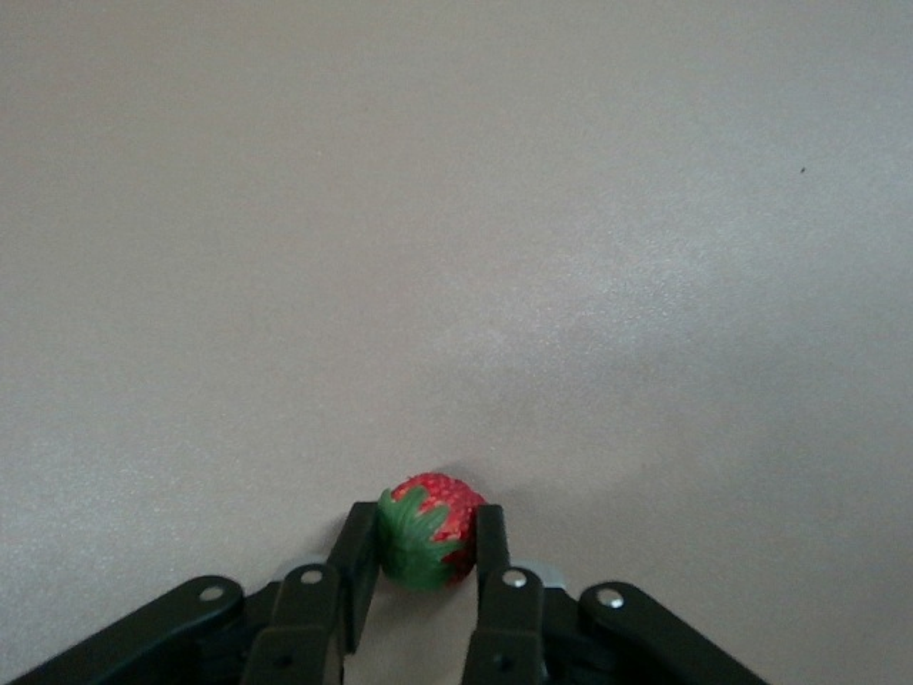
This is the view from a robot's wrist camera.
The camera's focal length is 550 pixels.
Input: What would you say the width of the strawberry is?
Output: 2.7 cm.
